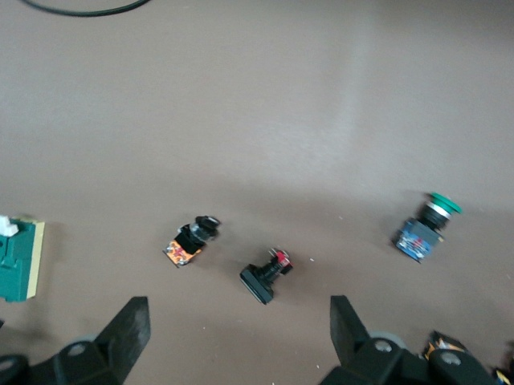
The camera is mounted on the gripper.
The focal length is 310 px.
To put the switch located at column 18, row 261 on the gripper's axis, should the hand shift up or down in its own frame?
down
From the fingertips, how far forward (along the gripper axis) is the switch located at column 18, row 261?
28.3 centimeters
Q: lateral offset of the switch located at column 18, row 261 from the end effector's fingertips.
left: 33.8 centimeters
